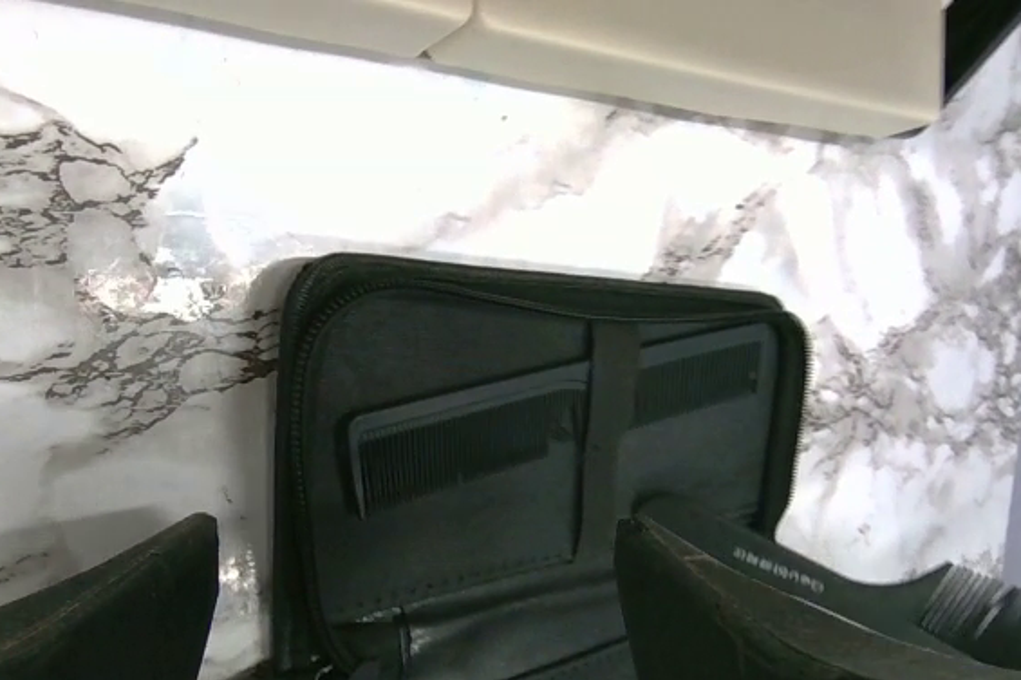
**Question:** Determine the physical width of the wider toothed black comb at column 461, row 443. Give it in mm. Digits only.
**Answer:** 24

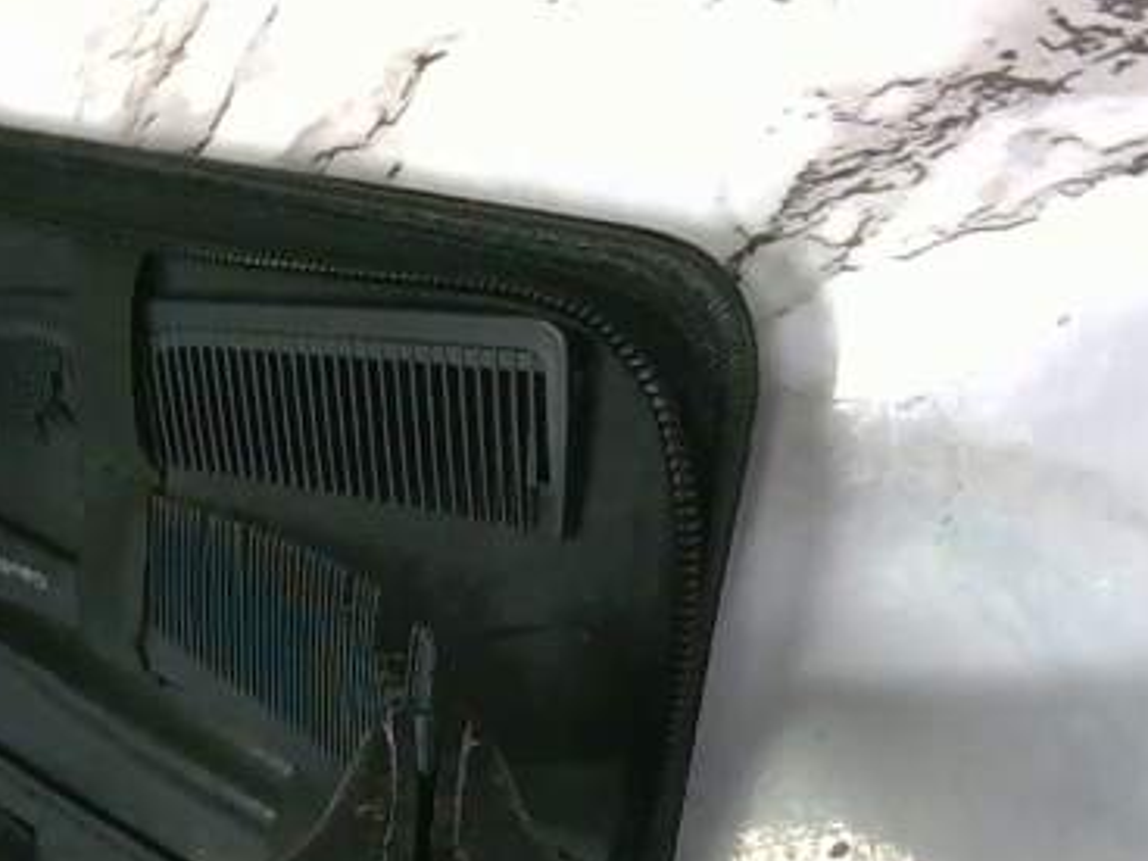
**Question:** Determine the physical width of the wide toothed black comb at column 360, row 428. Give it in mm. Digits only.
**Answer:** 27

